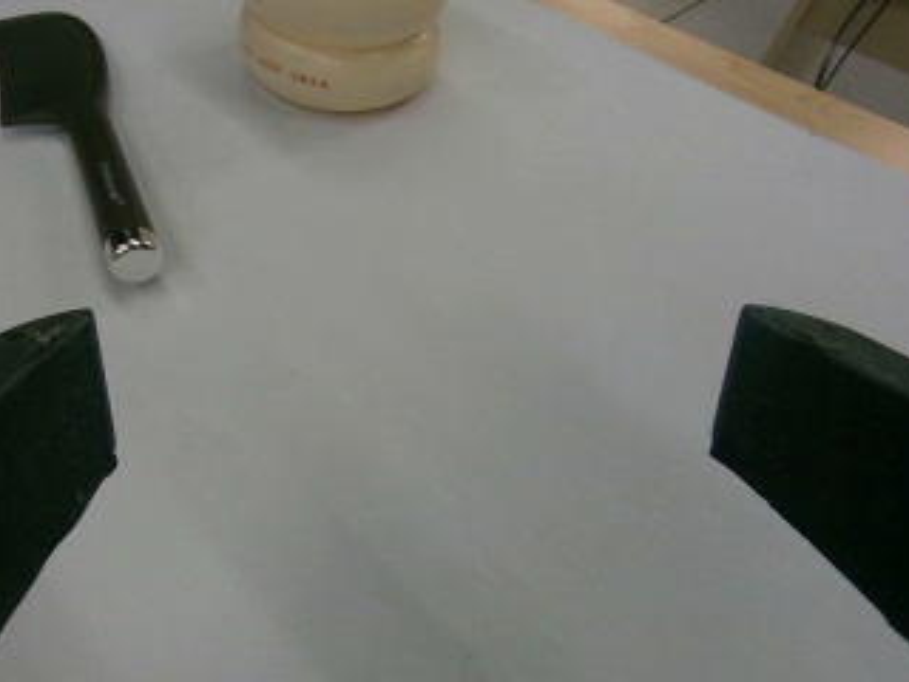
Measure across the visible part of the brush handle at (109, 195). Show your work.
Real size ≈ 1.6 cm
Endpoints: (92, 200), (136, 188)
Apparent size = √((136 − 92)² + (200 − 188)²) = 46 px
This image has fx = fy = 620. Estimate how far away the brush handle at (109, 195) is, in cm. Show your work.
Distance from the camera = focal length × real size ÷ apparent size = 620 × 1.6 ÷ 46 = 21.6 cm
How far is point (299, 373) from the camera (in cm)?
20.8
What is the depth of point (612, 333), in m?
0.228
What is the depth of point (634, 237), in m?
0.263
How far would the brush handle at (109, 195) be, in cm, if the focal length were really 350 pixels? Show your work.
Distance from the camera = focal length × real size ÷ apparent size = 350 × 1.6 ÷ 46 = 12.2 cm
